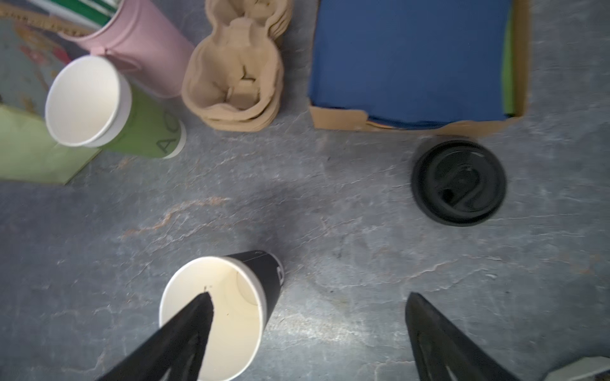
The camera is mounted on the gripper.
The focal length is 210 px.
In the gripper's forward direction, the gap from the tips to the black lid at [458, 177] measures 0.142 m.
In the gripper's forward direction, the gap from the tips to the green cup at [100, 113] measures 0.161 m.
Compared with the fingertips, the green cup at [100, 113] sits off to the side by 0.205 m to the left.
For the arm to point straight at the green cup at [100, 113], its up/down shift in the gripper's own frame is 0.050 m up.
